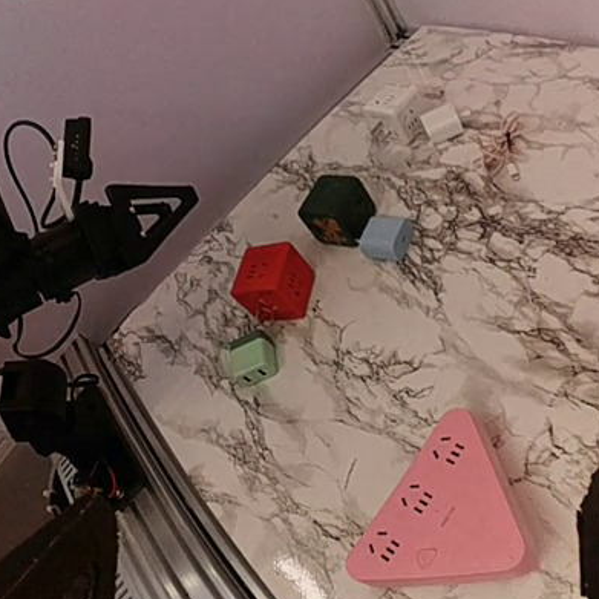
Moving straight at a fixed speed, which of the cube at pixel 386,238 or the pink power strip would take the camera more seconds to touch? Answer in JSON. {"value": "the cube"}
Comparing closeness to the camera, which of these claims is accurate: the cube at pixel 386,238 is nearer or the pink power strip is nearer? Answer in JSON. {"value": "the pink power strip is nearer"}
To measure how far the pink power strip is from the gripper, holding the tape's zero end at the pink power strip, which way would the tape run as seen from the camera, left or right? Answer in JSON. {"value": "left"}
